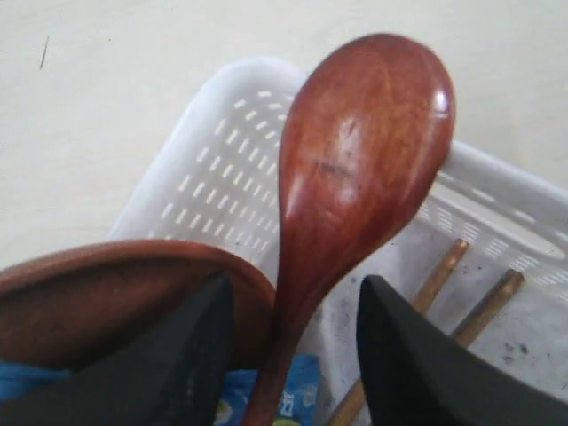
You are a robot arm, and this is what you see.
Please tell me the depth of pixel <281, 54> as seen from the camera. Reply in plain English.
Pixel <281, 54> has a depth from the camera of 8.5 in.
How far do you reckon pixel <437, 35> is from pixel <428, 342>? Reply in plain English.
The segment joining pixel <437, 35> and pixel <428, 342> has a length of 5.9 in.
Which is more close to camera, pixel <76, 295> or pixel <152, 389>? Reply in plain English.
Of the two, pixel <76, 295> and pixel <152, 389>, the one nearest the camera is pixel <152, 389>.
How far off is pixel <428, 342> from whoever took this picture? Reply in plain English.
The camera is separated from pixel <428, 342> by 3.3 in.
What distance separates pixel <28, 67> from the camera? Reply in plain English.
The camera sees pixel <28, 67> at a depth of 11.0 in.
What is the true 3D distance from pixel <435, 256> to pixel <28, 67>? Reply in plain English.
The vector from pixel <435, 256> to pixel <28, 67> has a length of 10.5 in.
